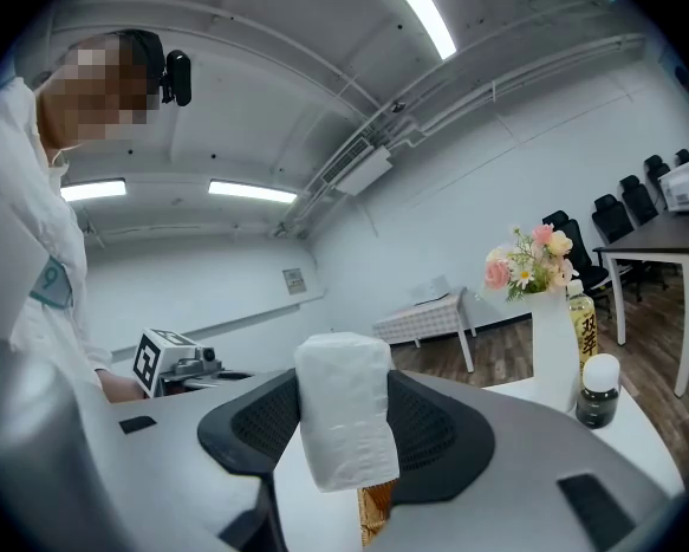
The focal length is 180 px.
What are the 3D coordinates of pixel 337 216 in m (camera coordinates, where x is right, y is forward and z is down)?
(-0.145, 3.568, -1.217)

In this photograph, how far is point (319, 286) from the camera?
13.293 ft

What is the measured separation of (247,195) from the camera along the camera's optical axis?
79.09 inches

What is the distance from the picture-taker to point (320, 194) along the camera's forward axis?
296.9 centimetres

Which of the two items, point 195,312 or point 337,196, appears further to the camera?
point 337,196

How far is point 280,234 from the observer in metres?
3.695

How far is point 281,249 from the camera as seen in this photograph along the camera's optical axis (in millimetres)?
3662

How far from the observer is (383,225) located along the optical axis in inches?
115.78

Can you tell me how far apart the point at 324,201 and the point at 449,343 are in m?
3.417

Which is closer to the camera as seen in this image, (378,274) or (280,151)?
(280,151)

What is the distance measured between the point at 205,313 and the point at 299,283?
190.0cm

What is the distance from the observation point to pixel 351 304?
11.704ft

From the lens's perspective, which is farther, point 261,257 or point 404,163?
point 261,257

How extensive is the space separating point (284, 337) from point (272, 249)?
69.18 inches

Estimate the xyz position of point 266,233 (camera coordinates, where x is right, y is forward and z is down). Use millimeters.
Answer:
(-1624, 3499, -896)

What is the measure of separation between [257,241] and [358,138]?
2.562 m

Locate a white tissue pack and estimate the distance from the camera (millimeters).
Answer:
(344, 410), 80 millimeters

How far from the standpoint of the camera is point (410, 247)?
2.691 metres
